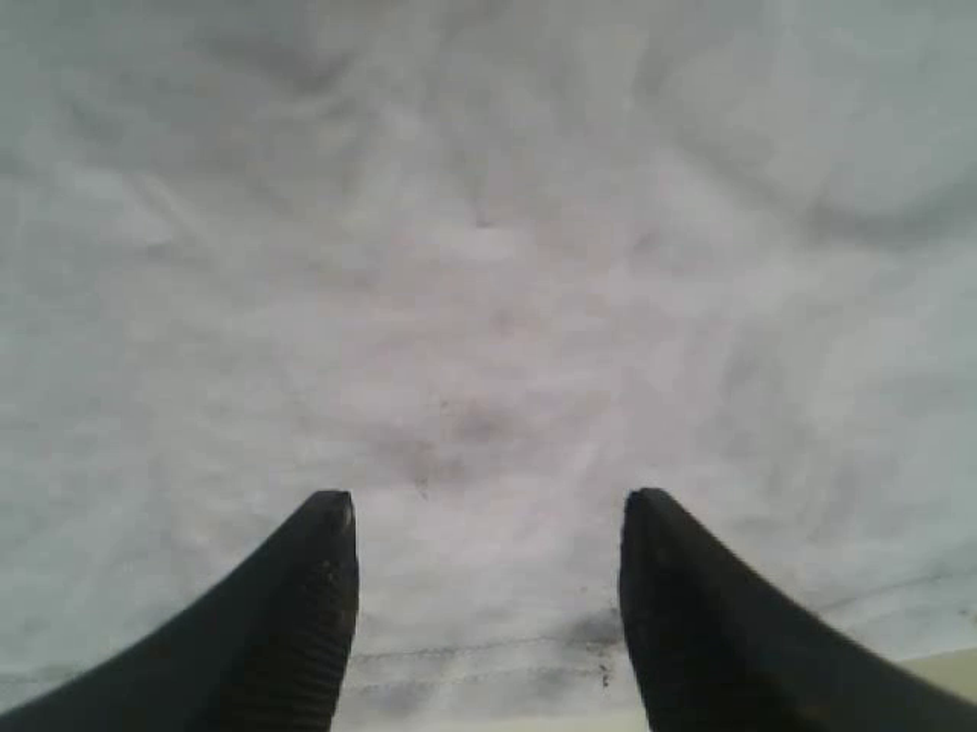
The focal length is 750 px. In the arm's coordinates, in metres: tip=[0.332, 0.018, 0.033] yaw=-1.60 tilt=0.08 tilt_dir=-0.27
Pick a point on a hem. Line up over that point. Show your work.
Hem: at (504, 659)
Going straight down, the gripper lands at: (486, 430)
Gap right in the picture ≈ 0.006 m
Gap up in the picture ≈ -0.058 m
Picture right, in the arm's axes = (cos(yaw), sin(yaw)) = (cos(-1.60), sin(-1.60)) = (-0.029, -1.000)
Picture up, in the arm's axes = (-sin(yaw), cos(yaw)) = (1.000, -0.029)
Move = gap right × picture right + gap up × picture up = 0.006 × (-0.029, -1.000) + (-0.058) × (1.000, -0.029) = (-0.058, -0.004) m
New position = tip + move = (0.332, 0.018) + (-0.058, -0.004) = (0.274, 0.014) m
Length of the move = √((-0.058)² + (-0.004)²) = 0.058 m
Lined up to begin with (within 0.02 m)? 0.058 ≥ 0.02, so no
